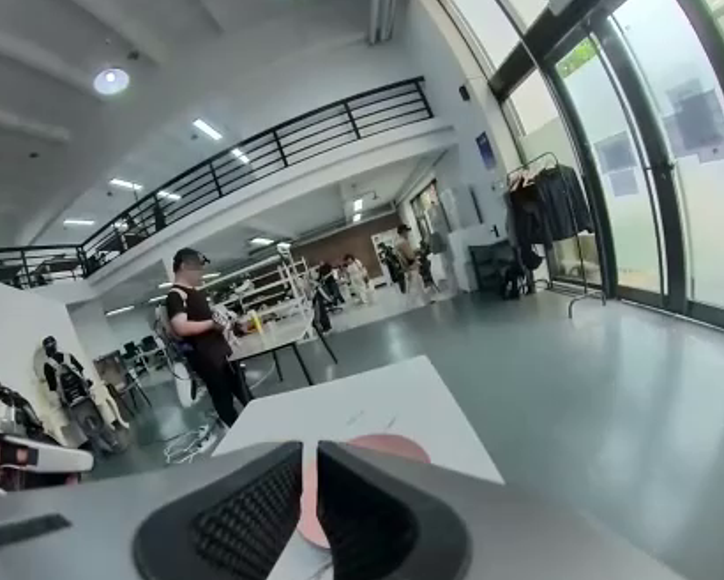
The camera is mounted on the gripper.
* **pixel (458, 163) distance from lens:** 434 cm
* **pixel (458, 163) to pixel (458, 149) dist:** 26 cm
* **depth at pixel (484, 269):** 414 cm
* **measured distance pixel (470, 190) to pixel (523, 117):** 151 cm
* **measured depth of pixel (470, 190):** 427 cm
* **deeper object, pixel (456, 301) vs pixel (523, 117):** Pixel (456, 301)
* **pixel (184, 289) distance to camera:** 186 cm
